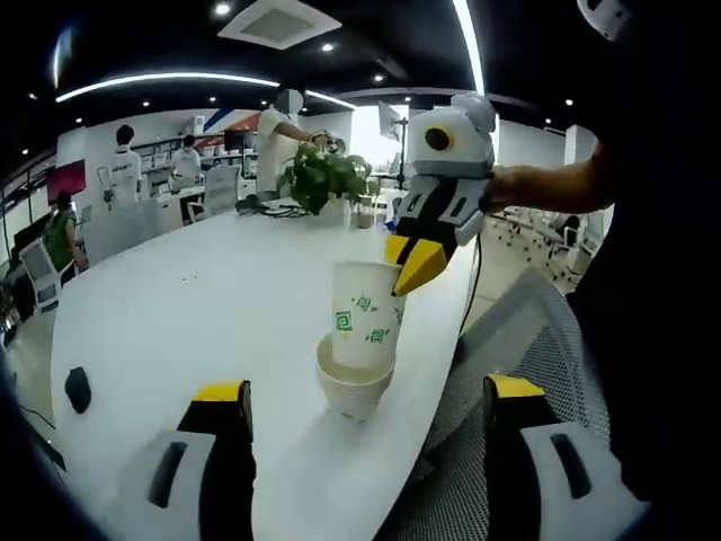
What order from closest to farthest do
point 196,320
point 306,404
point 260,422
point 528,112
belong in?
point 260,422 < point 306,404 < point 196,320 < point 528,112

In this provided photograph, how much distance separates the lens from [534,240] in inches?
144.62

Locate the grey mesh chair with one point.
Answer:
(507, 349)

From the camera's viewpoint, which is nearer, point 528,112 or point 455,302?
point 455,302

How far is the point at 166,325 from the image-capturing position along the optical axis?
0.329 meters

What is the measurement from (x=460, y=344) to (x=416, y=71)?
16.665ft

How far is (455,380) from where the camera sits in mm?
358

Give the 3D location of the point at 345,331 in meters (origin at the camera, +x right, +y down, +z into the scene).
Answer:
(-0.016, 0.050, 0.184)

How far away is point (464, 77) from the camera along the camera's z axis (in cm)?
319.2

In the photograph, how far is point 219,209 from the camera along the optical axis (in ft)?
6.815

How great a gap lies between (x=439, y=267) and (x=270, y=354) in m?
0.276

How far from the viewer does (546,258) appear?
298.3 centimetres

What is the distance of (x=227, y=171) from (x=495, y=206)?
259.5 centimetres

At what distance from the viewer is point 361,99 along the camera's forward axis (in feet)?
16.475

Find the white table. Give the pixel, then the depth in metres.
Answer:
(203, 304), 0.404 metres

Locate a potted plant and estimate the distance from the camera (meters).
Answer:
(321, 180), 0.776 meters

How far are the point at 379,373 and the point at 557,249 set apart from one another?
4536 millimetres

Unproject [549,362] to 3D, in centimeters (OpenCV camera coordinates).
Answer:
(20.0, 10.1, 18.7)

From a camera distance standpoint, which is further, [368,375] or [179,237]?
[179,237]

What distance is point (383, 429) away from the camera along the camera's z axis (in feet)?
0.752
